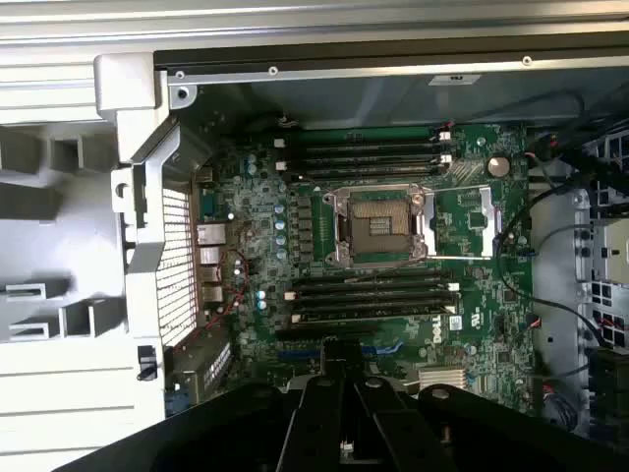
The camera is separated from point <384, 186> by 14.1 inches.
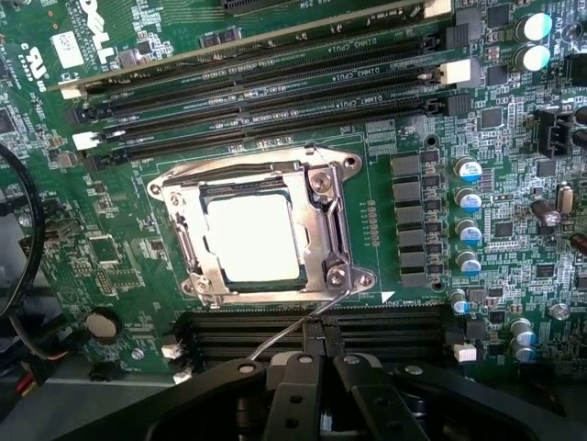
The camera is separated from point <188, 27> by 5.7 inches.
